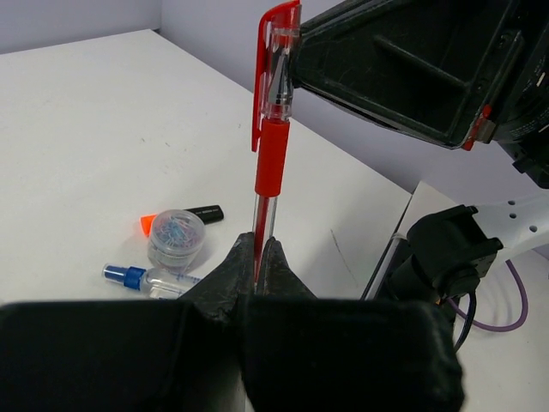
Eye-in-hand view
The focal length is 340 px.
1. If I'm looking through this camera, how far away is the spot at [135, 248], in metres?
Approximately 0.395 m.
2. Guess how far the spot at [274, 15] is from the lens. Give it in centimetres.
Approximately 10.7 cm.
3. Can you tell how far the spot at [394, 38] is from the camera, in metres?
Approximately 0.118 m.
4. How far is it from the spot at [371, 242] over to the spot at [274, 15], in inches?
Approximately 18.0 in.
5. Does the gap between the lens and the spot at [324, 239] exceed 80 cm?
No.
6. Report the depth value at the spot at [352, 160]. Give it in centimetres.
Approximately 66.5 cm.
